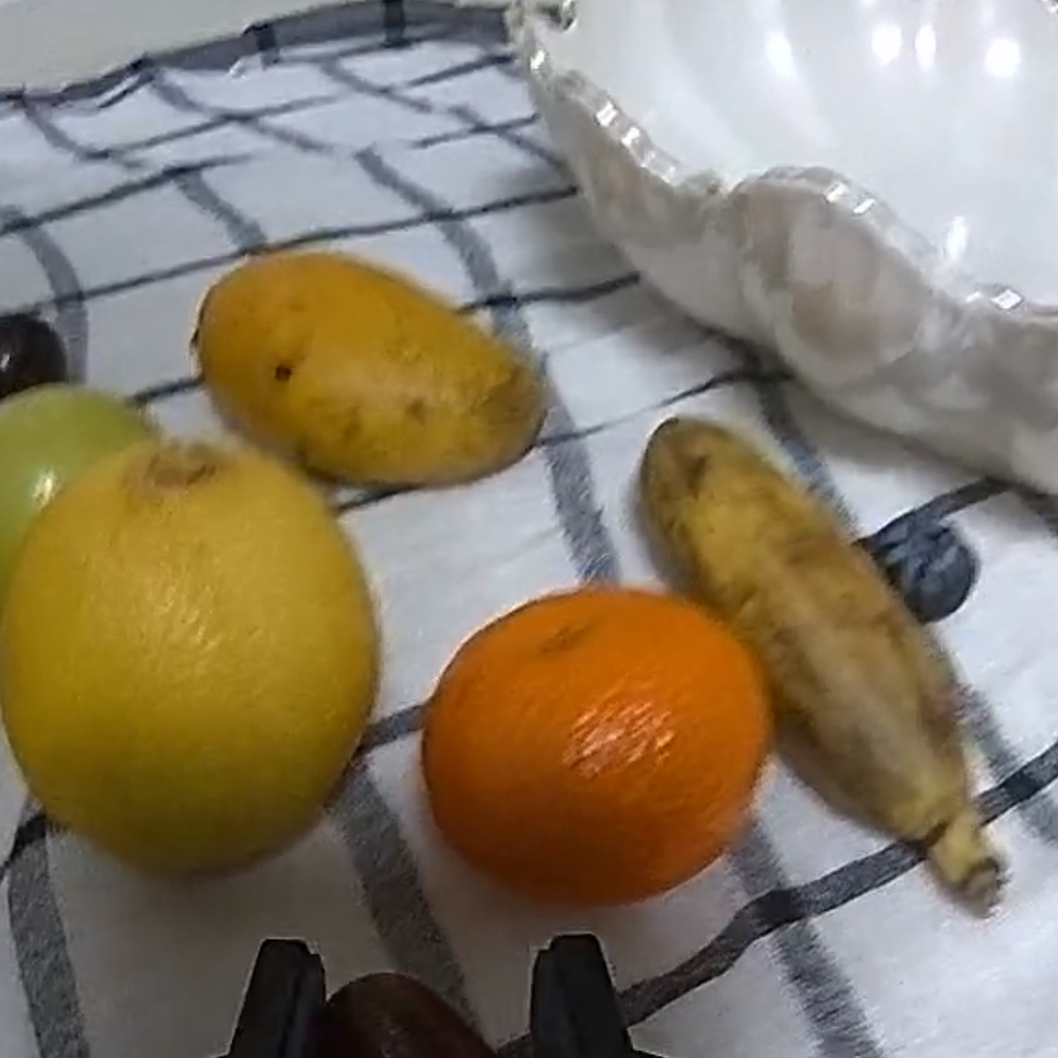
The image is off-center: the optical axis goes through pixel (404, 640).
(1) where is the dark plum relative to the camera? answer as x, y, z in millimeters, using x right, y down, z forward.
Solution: [-92, -70, 240]
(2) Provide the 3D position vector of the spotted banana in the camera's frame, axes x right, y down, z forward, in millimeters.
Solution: [60, -3, 167]
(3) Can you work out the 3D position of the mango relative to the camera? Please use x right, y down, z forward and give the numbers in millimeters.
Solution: [-12, -59, 213]
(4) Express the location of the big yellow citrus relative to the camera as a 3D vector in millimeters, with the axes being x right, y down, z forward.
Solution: [-28, -1, 135]
